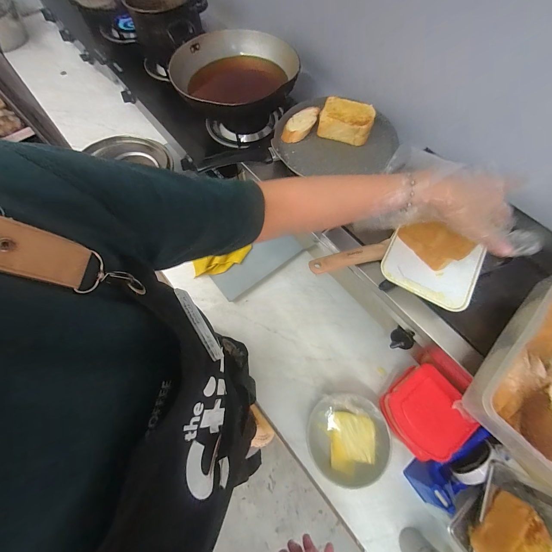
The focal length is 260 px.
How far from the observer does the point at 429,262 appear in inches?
17.41

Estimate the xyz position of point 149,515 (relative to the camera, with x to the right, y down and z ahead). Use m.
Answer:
(-0.088, 0.167, 0.182)

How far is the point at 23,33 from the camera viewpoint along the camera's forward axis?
1009mm

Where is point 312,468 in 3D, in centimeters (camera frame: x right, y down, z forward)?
(7.0, 37.1, 50.1)

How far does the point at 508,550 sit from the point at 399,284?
0.380 meters

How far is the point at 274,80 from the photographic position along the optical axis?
0.706 meters

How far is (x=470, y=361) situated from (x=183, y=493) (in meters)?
0.456

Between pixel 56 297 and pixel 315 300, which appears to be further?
pixel 315 300

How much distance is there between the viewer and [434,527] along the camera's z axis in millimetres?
462

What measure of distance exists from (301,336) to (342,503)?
315 mm

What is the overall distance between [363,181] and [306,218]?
0.078m

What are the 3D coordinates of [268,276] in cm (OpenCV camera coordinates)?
(-2.0, 0.1, 66.7)

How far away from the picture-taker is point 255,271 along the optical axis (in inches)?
26.24

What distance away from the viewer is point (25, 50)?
1.024 m

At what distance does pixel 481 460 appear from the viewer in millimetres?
428

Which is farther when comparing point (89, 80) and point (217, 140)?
point (89, 80)

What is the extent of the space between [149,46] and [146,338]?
1.039 metres

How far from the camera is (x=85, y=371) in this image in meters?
0.162

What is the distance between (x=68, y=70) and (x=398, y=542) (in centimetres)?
169.9

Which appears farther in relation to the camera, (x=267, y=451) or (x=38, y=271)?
(x=267, y=451)

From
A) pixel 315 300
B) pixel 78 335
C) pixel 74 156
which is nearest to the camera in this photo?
pixel 78 335

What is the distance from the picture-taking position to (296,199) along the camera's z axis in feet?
1.009

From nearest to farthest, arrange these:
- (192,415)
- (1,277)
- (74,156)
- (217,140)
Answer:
(1,277) → (74,156) → (192,415) → (217,140)
